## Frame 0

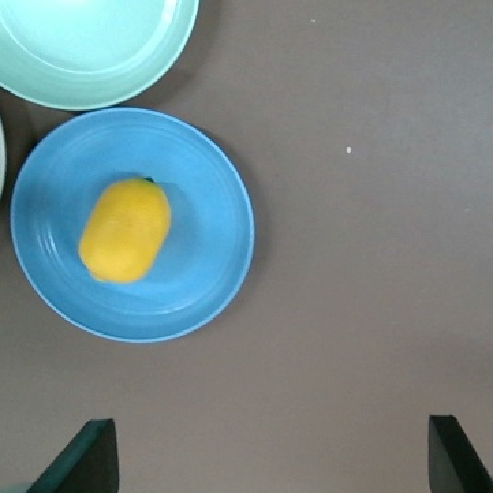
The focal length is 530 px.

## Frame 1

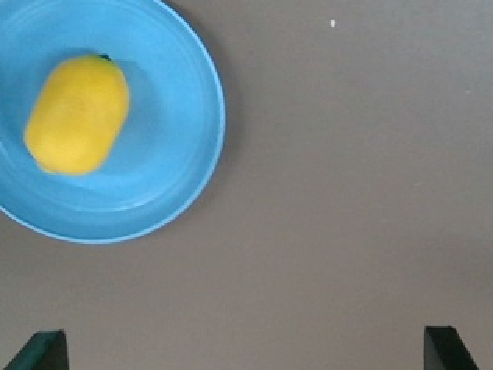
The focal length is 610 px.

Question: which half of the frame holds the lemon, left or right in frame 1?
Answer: left

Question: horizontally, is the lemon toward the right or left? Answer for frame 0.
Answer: left

